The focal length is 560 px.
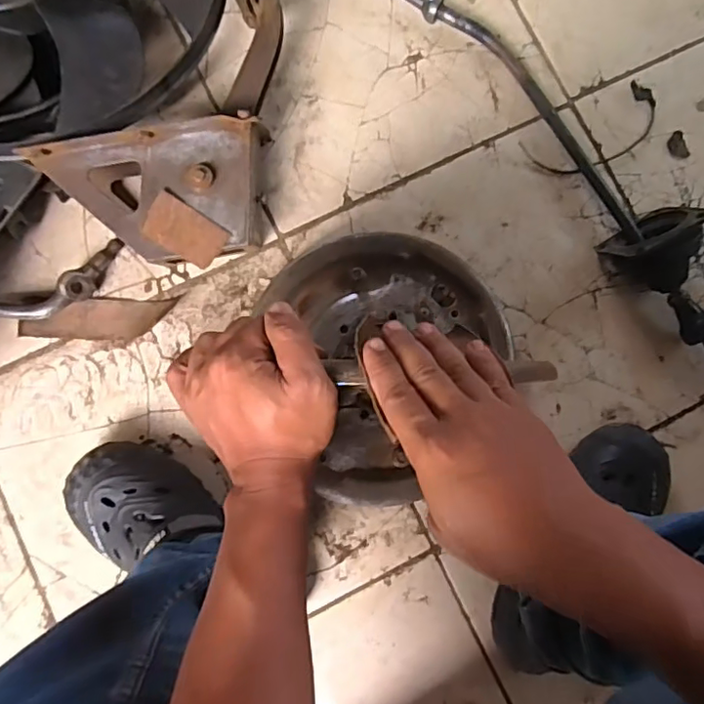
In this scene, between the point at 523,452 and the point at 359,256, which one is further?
the point at 359,256

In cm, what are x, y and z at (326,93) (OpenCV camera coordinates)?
(-2.8, -31.9, 68.8)

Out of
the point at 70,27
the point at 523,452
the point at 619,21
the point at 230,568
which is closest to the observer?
the point at 523,452

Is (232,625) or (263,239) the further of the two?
(263,239)

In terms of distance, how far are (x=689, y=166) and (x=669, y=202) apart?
5.5 centimetres

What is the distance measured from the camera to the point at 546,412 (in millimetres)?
628

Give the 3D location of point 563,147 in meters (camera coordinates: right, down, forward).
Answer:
(0.260, -0.250, 0.653)

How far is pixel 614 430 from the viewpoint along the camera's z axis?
606mm

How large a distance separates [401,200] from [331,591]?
0.455m

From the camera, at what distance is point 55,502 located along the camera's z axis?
668 millimetres

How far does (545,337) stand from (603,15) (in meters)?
0.415

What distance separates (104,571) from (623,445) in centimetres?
58.0

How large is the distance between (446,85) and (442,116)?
0.040 metres

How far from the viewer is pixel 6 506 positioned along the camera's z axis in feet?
2.207

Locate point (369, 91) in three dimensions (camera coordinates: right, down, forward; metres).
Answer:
(0.024, -0.322, 0.683)

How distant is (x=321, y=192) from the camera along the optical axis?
2.230 ft

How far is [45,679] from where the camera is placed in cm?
35.3

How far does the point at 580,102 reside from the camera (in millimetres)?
663

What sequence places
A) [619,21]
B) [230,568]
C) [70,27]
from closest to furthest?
[230,568], [70,27], [619,21]

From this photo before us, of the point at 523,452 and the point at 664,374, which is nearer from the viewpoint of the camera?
the point at 523,452

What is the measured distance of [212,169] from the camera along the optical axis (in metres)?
0.618

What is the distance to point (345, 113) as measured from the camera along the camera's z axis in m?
0.685

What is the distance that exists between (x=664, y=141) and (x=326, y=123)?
1.369ft
